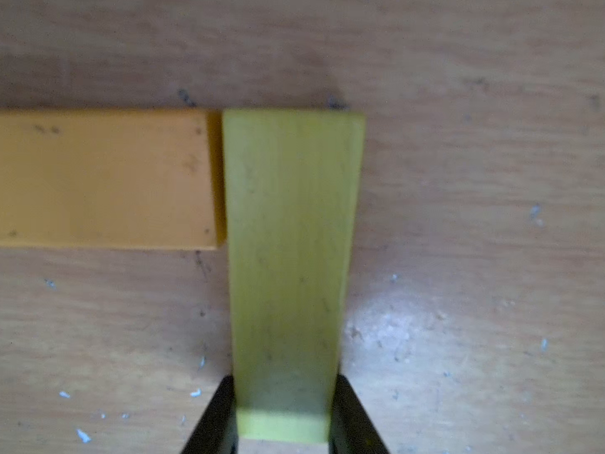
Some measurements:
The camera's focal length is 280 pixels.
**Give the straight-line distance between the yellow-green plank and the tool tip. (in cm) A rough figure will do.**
4 cm

